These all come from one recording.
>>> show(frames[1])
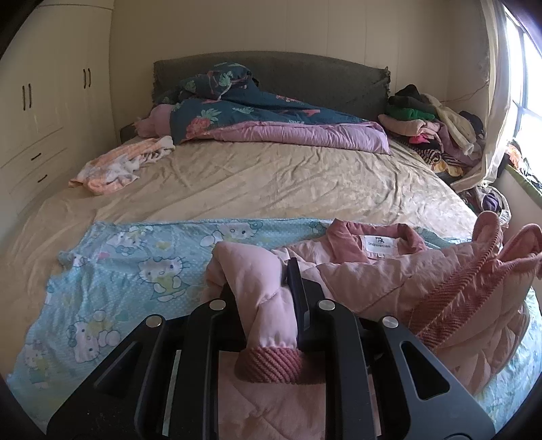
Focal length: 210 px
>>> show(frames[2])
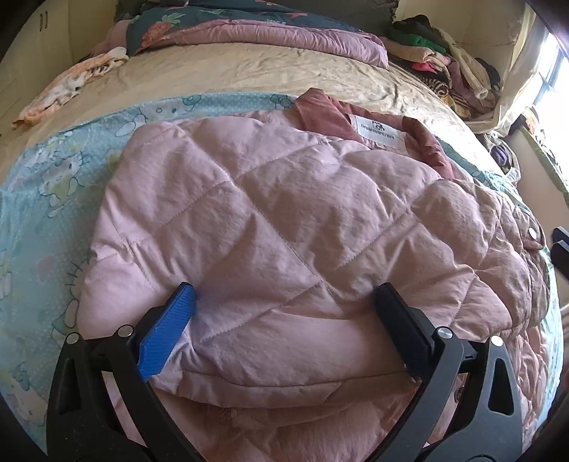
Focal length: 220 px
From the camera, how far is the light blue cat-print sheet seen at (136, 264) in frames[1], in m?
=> Approx. 0.33m.
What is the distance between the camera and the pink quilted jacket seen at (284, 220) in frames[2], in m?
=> Approx. 0.11m.
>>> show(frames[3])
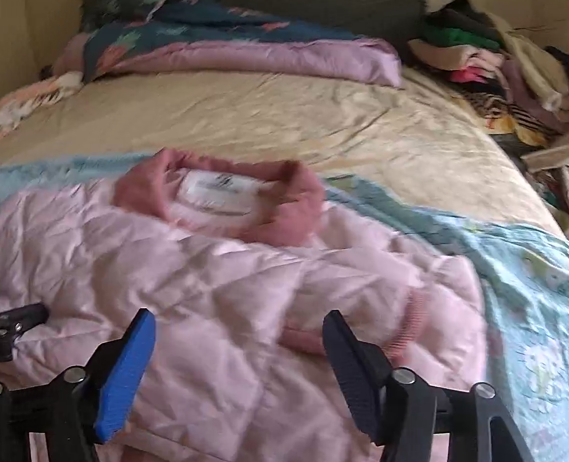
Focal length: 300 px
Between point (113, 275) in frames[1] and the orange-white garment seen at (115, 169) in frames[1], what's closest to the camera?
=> Point (113, 275) in frames[1].
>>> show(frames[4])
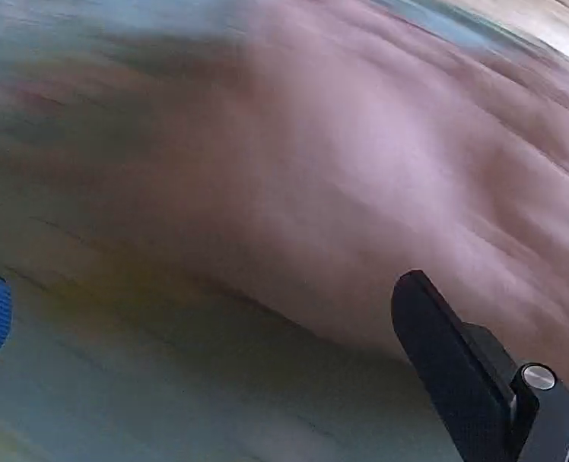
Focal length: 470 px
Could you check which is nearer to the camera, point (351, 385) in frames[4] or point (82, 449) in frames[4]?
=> Point (82, 449) in frames[4].
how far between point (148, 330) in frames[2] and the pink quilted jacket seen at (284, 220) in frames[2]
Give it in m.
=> Approx. 0.08m.
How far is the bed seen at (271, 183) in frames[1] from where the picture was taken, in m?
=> Approx. 0.63m.
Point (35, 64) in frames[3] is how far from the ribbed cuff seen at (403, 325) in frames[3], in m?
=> Approx. 2.93m.
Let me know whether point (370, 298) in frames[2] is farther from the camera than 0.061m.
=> Yes.
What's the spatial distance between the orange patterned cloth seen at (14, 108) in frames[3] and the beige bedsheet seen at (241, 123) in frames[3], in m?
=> Approx. 0.81m.
